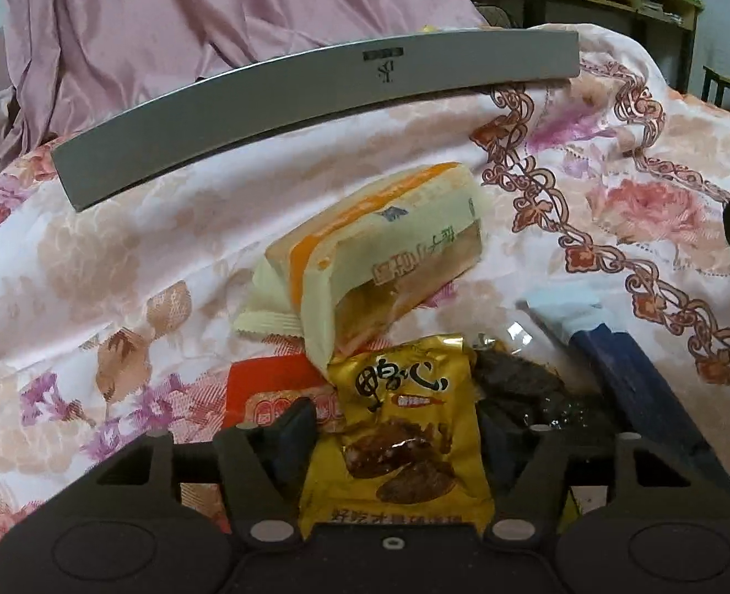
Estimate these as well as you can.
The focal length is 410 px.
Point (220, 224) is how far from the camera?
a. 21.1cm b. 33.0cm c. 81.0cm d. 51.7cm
a.
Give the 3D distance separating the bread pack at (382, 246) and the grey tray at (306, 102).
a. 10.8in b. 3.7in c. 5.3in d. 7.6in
b.
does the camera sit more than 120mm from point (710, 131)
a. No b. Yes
b.
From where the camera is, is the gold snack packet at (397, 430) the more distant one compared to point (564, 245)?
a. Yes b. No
b.
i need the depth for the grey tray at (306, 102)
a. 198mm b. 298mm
a.
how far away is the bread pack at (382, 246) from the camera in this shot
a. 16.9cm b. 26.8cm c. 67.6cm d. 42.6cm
a.
